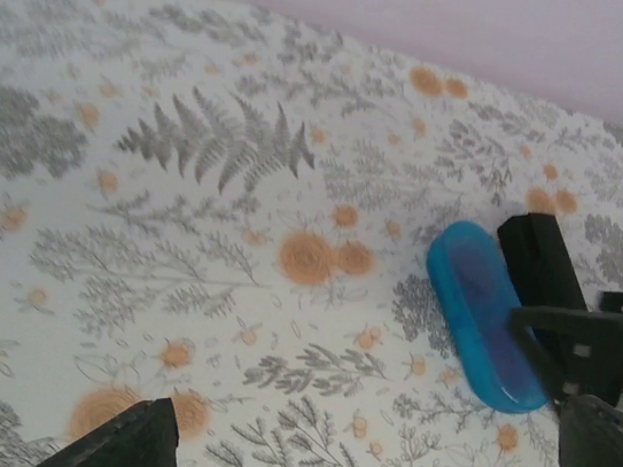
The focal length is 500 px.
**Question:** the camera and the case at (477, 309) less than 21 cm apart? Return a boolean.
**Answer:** false

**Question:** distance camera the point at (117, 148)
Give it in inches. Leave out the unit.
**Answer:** 14.9

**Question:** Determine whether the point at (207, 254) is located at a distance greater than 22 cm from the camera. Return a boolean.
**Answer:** true

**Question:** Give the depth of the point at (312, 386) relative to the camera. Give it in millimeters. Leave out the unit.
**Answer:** 346

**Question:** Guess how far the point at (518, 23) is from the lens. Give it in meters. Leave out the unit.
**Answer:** 0.508

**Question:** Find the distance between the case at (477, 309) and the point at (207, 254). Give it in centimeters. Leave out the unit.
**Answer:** 21.2

